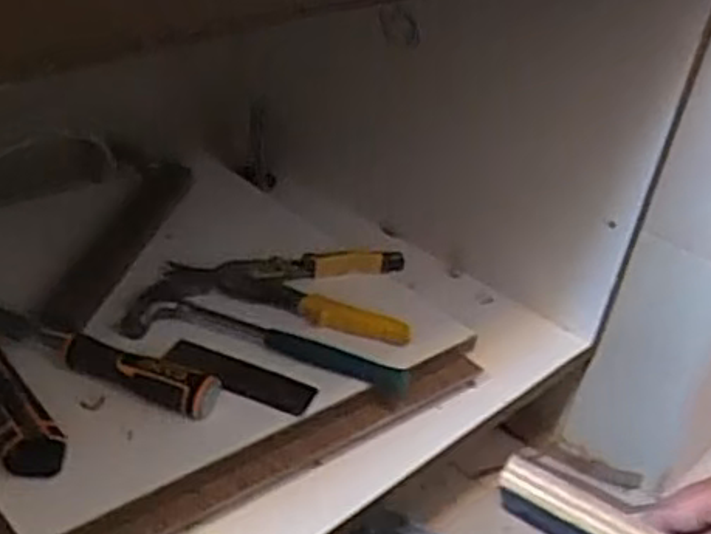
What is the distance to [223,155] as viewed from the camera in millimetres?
1162

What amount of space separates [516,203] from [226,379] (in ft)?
2.068

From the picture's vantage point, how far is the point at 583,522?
1.703ft

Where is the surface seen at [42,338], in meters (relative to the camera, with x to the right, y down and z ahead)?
(-0.268, 0.062, 0.771)

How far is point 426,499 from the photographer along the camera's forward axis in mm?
981

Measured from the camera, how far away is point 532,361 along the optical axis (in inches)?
36.50

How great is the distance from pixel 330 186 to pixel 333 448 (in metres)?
0.490

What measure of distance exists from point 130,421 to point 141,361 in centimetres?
5.2

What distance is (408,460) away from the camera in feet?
2.606

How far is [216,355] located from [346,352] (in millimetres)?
117

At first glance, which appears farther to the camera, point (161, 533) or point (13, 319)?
point (13, 319)

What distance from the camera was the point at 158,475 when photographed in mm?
677

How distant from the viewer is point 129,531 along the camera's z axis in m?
0.652

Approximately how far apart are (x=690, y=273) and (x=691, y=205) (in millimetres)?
71

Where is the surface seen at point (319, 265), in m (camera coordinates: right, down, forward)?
(-0.038, -0.001, 0.936)

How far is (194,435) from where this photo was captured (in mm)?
714

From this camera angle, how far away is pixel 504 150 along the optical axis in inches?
47.87

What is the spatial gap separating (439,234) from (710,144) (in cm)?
48.1

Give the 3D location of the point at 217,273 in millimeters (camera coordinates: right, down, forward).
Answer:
(-135, 7, 890)
